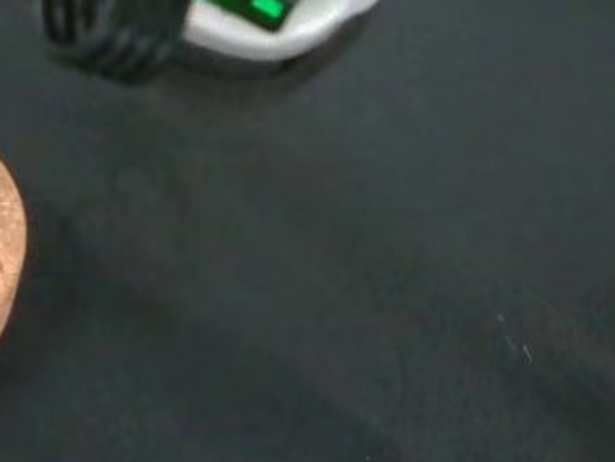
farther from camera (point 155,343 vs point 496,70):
point 496,70
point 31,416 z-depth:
28.4 cm
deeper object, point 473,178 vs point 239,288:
point 473,178
